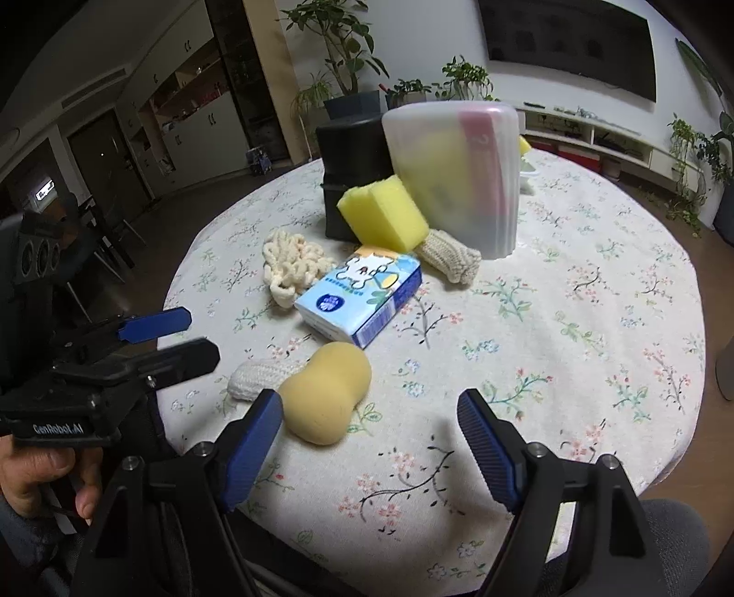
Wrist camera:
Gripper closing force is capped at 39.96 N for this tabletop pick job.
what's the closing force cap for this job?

The closing force is capped at 39.96 N.

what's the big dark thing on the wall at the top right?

It's a flat-screen TV mounted on the wall.

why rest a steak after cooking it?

So it keeps more of its juices

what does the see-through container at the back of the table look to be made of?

It looks like translucent plastic.

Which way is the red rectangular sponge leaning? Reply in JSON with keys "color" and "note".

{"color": "yellow", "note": "the rectangular sponge is yellow, not red; it is tilted"}

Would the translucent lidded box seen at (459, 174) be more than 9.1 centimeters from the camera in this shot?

Yes.

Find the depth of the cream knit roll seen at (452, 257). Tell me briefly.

Depth: 19.2 centimeters.

